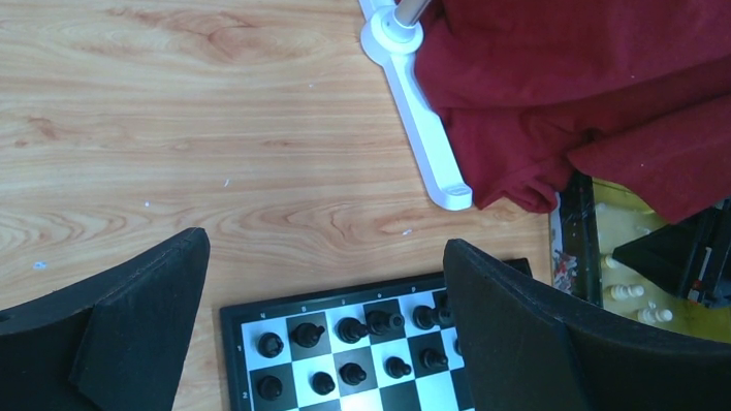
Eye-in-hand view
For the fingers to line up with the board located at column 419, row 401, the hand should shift 0.073 metres to the right.
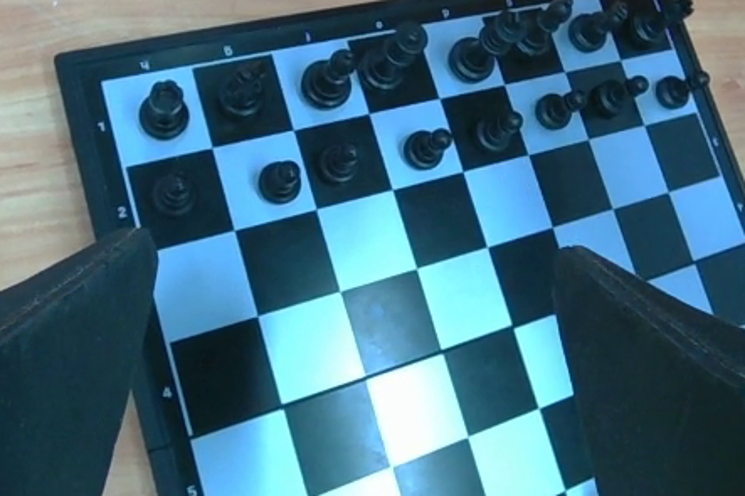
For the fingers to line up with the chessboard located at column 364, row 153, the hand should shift 0.003 metres to the right.
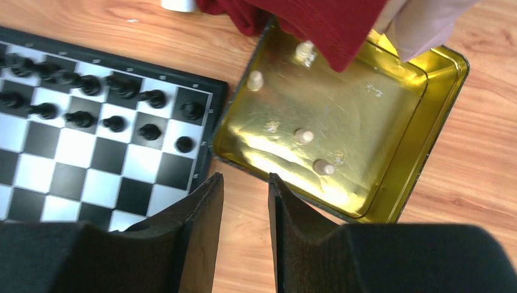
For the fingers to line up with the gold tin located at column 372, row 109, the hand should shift 0.124 metres to the right.
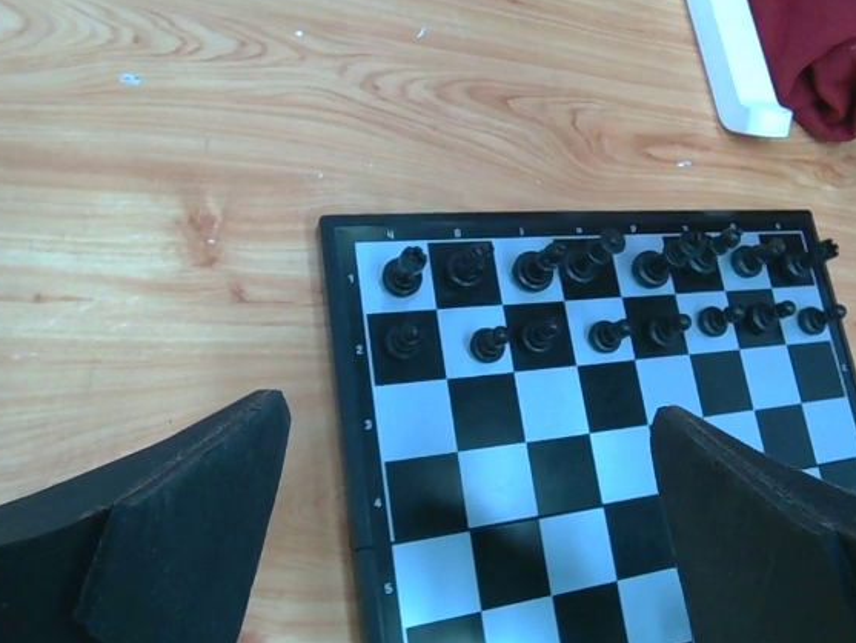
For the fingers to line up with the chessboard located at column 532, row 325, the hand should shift 0.027 metres to the right.
